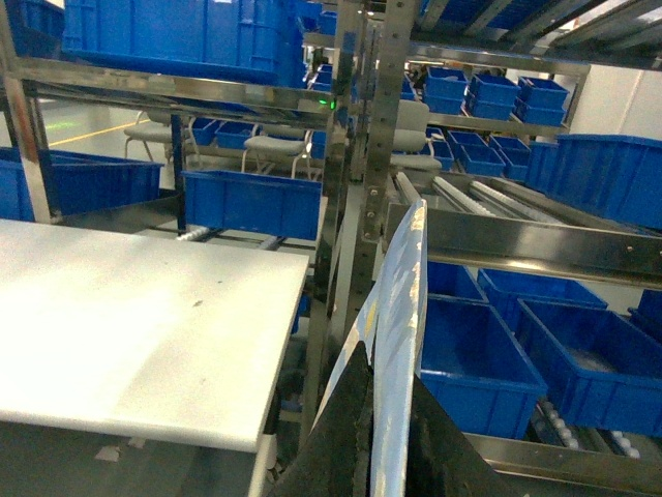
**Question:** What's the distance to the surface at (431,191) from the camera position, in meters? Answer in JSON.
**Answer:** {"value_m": 1.549}

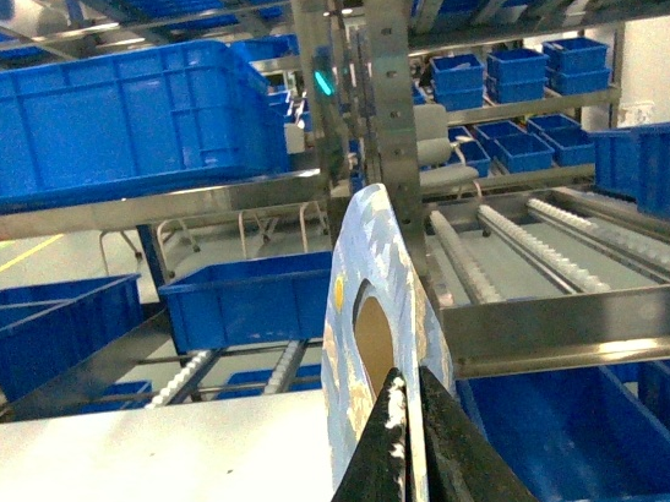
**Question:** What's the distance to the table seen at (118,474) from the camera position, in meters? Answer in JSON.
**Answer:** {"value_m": 0.683}

